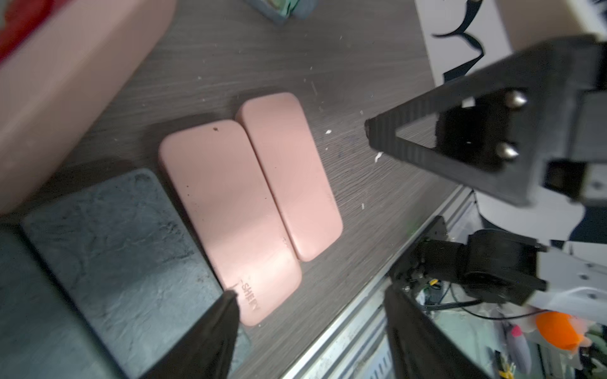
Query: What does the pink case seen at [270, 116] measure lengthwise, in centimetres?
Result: about 15.8 cm
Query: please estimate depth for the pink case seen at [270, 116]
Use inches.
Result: about 8.0 in
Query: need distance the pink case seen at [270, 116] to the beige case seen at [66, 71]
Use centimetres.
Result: about 13.2 cm
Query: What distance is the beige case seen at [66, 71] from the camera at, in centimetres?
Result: about 9.1 cm
